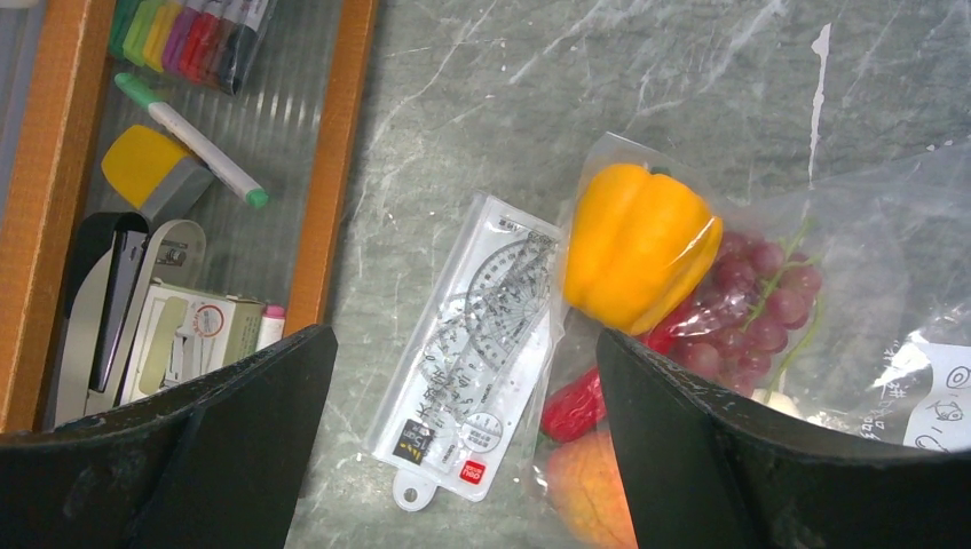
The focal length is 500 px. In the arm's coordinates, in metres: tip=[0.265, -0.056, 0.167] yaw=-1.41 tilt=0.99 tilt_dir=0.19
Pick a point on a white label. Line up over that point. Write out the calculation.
White label: at (939, 426)
Spot straight below the gripper: (486, 331)
Offset right in the image ≈ 0.192 m
Offset up in the image ≈ -0.037 m
Image right, in the arm's axes = (cos(yaw), sin(yaw)) = (cos(-1.41), sin(-1.41)) = (0.160, -0.987)
Image up, in the arm's axes = (-sin(yaw), cos(yaw)) = (0.987, 0.160)
Move = offset right × image right + offset up × image up = 0.192 × (0.160, -0.987) + (-0.037) × (0.987, 0.160) = (-0.006, -0.195) m
Target = tip + move = (0.265, -0.056) + (-0.006, -0.195) = (0.259, -0.251) m
Distance to move = √((-0.006)² + (-0.195)²) = 0.195 m
Lined up before the move (within 0.02 m)? 0.195 ≥ 0.02, so no
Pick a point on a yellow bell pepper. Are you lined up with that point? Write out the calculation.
Yellow bell pepper: at (645, 235)
Spot straight below the gripper: (486, 331)
Offset right in the image ≈ 0.079 m
Offset up in the image ≈ 0.047 m
Image right, in the arm's axes = (cos(yaw), sin(yaw)) = (cos(-1.41), sin(-1.41)) = (0.160, -0.987)
Image up, in the arm's axes = (-sin(yaw), cos(yaw)) = (0.987, 0.160)
Move = offset right × image right + offset up × image up = 0.079 × (0.160, -0.987) + 0.047 × (0.987, 0.160) = (0.059, -0.070) m
Target = tip + move = (0.265, -0.056) + (0.059, -0.070) = (0.324, -0.126) m
Distance to move = √(0.059² + (-0.070)²) = 0.092 m
Lined up (within 0.02 m)? 0.092 ≥ 0.02, so no
